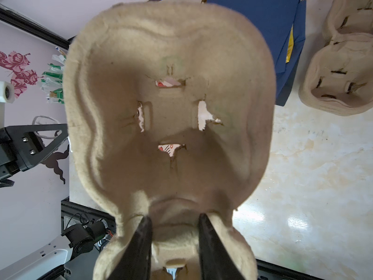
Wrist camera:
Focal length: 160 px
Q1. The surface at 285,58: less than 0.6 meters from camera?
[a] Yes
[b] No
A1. [a] Yes

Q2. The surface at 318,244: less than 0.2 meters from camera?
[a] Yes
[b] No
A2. [b] No

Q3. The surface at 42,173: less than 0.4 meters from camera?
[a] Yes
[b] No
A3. [b] No

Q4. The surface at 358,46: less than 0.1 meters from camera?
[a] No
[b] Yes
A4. [a] No

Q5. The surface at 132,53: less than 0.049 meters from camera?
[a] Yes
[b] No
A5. [b] No

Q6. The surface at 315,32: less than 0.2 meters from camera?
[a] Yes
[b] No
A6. [b] No

